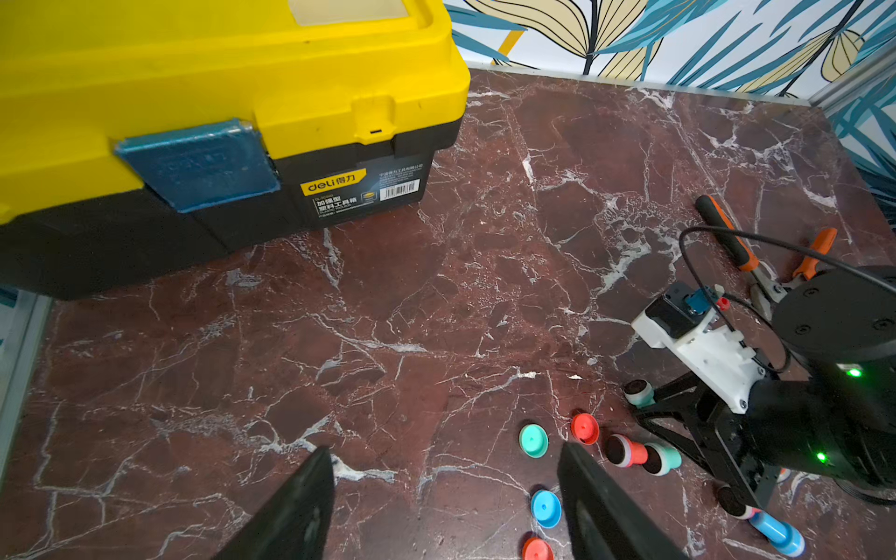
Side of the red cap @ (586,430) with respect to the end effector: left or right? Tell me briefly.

Right, that's it.

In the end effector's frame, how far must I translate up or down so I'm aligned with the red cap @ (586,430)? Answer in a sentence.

The gripper should go 18.1 cm down.

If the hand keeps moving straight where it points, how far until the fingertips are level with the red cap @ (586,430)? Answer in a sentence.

I'd say 15.4 cm.

